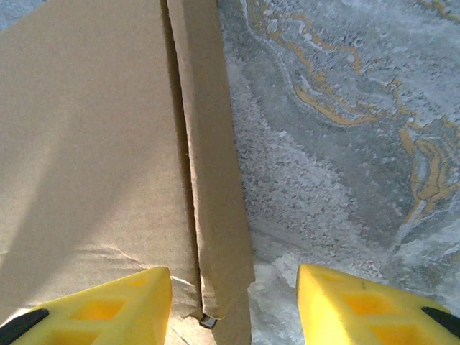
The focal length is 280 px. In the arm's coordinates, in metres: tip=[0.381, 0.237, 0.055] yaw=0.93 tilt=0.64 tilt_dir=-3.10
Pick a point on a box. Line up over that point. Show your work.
Box: pixel (93, 144)
Going straight down, the gripper lands at: (268, 253)
Offset right in the image ~ -0.069 m
Offset up in the image ~ 0.051 m
Image right, in the arm's axes = (cos(yaw), sin(yaw)) = (cos(0.93), sin(0.93)) = (0.598, 0.802)
Image up, in the arm's axes = (-sin(yaw), cos(yaw)) = (-0.802, 0.598)
Move = offset right * image right + offset up * image up = -0.069 * (0.598, 0.802) + 0.051 * (-0.802, 0.598) = (-0.082, -0.025) m
Target = tip + move = (0.381, 0.237) + (-0.082, -0.025) = (0.299, 0.212) m
Distance to move = sqrt((-0.082)**2 + (-0.025)**2) = 0.086 m
Lined up before moving (within 0.02 m)? 0.086 >= 0.02, so no
